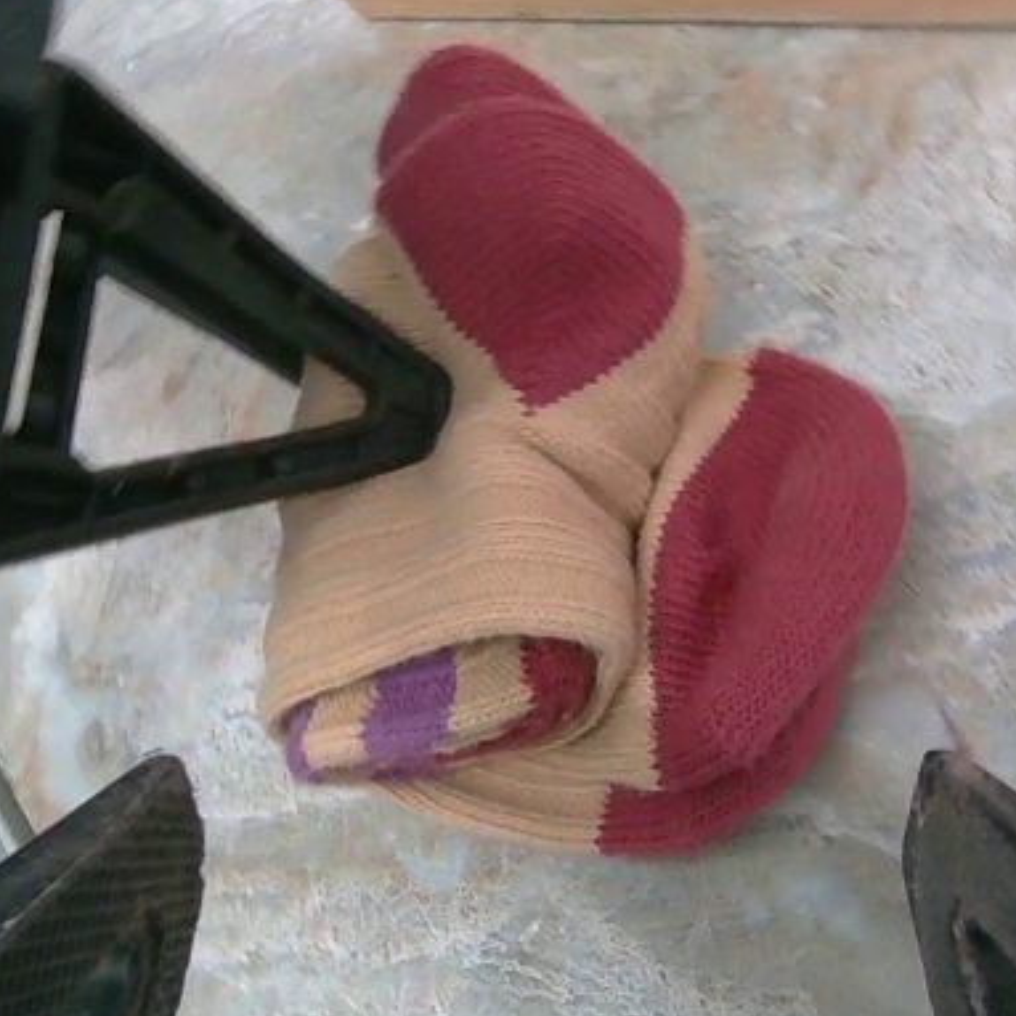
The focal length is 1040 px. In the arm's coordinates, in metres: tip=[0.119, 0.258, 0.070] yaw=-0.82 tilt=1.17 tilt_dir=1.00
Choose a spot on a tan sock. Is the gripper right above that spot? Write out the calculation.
Tan sock: at (550, 513)
Going straight down, the gripper lands at: (787, 940)
Gap right in the picture ~ -0.016 m
Gap up in the picture ~ 0.053 m
Picture right, in the arm's axes = (cos(yaw), sin(yaw)) = (cos(-0.82), sin(-0.82)) = (0.682, -0.731)
Picture up, in the arm's axes = (-sin(yaw), cos(yaw)) = (0.731, 0.682)
Move = gap right * picture right + gap up * picture up = -0.016 * (0.682, -0.731) + 0.053 * (0.731, 0.682) = (0.028, 0.048) m
Target = tip + move = (0.119, 0.258) + (0.028, 0.048) = (0.147, 0.306) m
Distance to move = sqrt(0.028**2 + 0.048**2) = 0.056 m
Lined up (within 0.02 m)? 0.056 >= 0.02, so no
